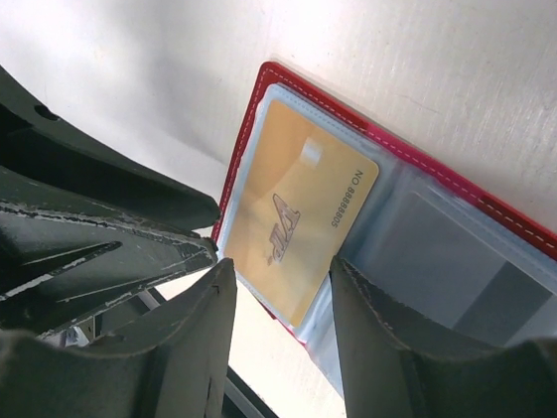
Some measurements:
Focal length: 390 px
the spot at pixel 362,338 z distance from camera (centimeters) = 9
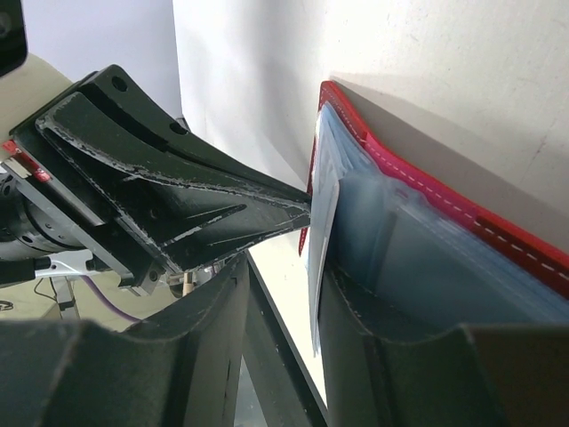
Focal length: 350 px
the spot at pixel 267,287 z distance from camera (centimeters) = 29
